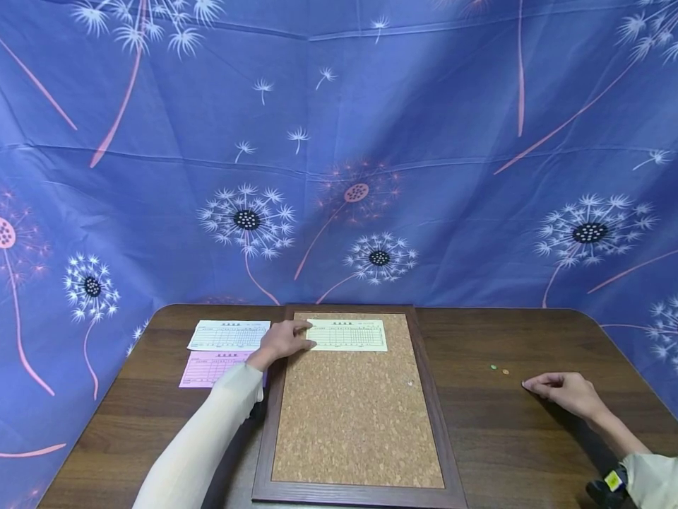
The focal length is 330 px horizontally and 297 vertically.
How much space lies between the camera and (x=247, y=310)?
78.8cm

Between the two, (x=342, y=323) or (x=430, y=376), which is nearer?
(x=430, y=376)

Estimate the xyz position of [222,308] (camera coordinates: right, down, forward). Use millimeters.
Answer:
(-286, 147, 784)

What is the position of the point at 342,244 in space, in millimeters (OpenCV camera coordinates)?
(6, -23, 642)

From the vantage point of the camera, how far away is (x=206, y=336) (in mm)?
705

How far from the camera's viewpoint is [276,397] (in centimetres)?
58.4

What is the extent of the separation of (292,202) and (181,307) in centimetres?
45.5

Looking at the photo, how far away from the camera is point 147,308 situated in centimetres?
73.0

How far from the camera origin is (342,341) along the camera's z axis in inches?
27.19

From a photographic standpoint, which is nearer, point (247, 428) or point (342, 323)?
point (247, 428)

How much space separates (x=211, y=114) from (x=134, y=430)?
0.59 m

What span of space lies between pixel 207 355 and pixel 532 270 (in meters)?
0.71

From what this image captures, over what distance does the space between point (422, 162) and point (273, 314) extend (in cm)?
50.1

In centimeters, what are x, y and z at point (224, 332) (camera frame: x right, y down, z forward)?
(-25.7, 19.4, 71.9)

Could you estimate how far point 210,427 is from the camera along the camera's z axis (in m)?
0.40

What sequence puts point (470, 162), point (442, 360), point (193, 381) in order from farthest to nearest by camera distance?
point (442, 360)
point (193, 381)
point (470, 162)

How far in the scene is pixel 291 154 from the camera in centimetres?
50.0

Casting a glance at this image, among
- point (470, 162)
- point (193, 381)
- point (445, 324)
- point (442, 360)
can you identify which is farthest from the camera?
point (445, 324)

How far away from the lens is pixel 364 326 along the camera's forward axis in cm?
72.5

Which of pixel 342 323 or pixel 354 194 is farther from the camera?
pixel 342 323

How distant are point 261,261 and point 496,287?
1.706 ft

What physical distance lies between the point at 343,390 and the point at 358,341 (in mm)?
122

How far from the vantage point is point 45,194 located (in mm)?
468
